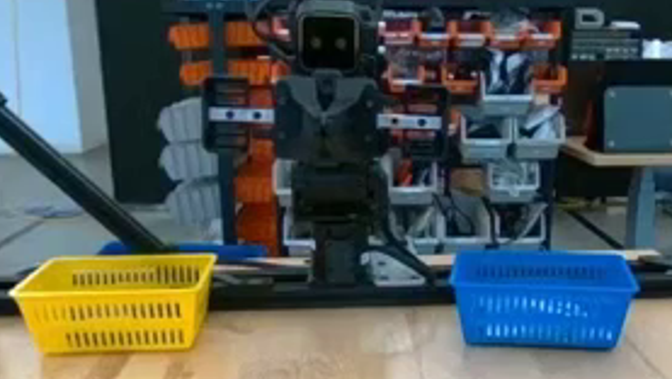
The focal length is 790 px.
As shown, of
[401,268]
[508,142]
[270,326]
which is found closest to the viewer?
[270,326]

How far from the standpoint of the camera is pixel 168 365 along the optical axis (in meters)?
0.635

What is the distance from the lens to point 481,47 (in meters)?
2.297

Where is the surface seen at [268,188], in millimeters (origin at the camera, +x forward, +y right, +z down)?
(2643, -216, 3)

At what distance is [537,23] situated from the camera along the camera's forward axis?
229.8 centimetres

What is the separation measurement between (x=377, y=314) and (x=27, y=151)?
0.350m

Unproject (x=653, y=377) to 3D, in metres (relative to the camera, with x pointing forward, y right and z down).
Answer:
(0.582, 0.247, 0.145)

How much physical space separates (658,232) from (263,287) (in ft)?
7.836

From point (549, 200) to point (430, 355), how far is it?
180.3 centimetres

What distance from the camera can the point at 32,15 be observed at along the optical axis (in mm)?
4571

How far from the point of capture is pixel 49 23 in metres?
4.571

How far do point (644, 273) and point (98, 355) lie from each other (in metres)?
0.550

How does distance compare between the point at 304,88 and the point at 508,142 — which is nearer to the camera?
the point at 304,88

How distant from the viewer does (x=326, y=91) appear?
572mm

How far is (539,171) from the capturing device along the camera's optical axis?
2320 millimetres

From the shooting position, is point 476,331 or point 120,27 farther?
point 120,27

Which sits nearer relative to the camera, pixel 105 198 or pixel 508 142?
pixel 105 198

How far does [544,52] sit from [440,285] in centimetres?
169.6

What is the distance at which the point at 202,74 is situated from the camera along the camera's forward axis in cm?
275.6

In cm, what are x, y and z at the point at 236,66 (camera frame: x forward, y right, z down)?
(267.5, -31.5, -38.8)

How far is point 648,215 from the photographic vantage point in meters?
2.465

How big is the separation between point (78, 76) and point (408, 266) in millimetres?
4164

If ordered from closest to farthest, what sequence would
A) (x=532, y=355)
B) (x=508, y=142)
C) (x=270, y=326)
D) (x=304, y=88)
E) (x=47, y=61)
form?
(x=304, y=88), (x=532, y=355), (x=270, y=326), (x=508, y=142), (x=47, y=61)
